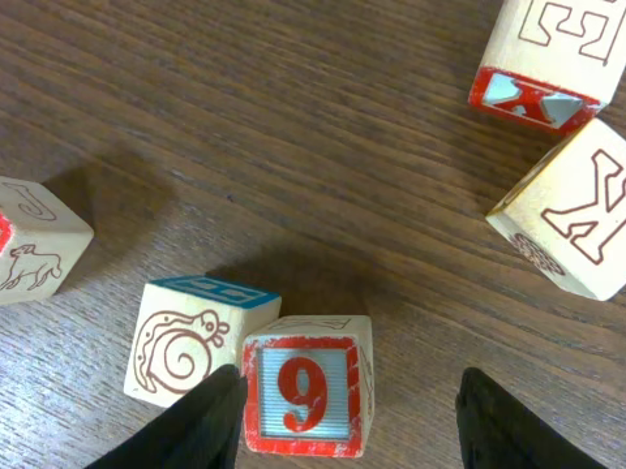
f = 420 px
<question>Report the depth value at the surface at (320, 177).</question>
<answer>13.5 centimetres.</answer>
<question>The surface at (141, 418) — depth?</question>
<answer>Estimated at 14.7 centimetres.</answer>
<question>Give the depth of the surface at (501, 434) relative to the camera.</question>
<answer>The depth is 6.7 centimetres.</answer>
<question>Compute the depth of the surface at (301, 394) in camera coordinates.</question>
<answer>Around 10.3 centimetres.</answer>
<question>What's the distance to the surface at (530, 219) from the camera position?</question>
<answer>About 9.2 centimetres.</answer>
<question>What distance is the surface at (457, 43) from the camera at?</question>
<answer>12.7 centimetres, roughly.</answer>
<question>Along the viewing direction, how far away is the surface at (603, 93)?</question>
<answer>About 9.0 centimetres from the camera.</answer>
<question>distance the surface at (530, 219) and the surface at (501, 434)</question>
<answer>That's roughly 4.8 centimetres.</answer>
